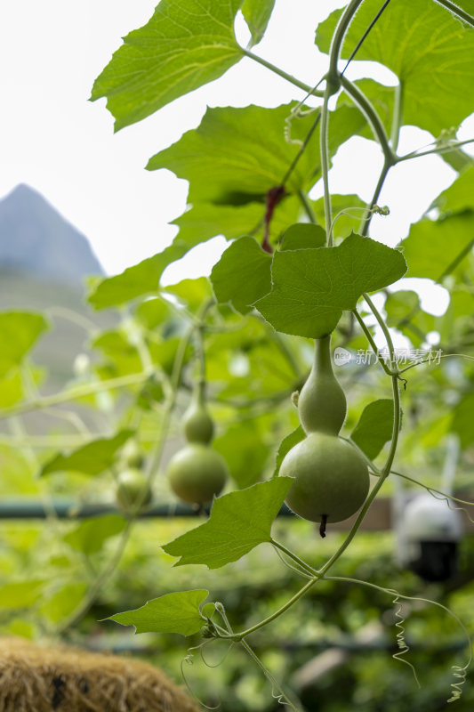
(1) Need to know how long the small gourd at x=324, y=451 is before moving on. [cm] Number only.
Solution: 10.5
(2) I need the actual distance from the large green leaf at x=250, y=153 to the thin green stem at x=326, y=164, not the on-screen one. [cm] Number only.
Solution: 19.8
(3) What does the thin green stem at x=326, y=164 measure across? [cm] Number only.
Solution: 0.4
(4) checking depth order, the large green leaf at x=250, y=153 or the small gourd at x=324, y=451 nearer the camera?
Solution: small gourd
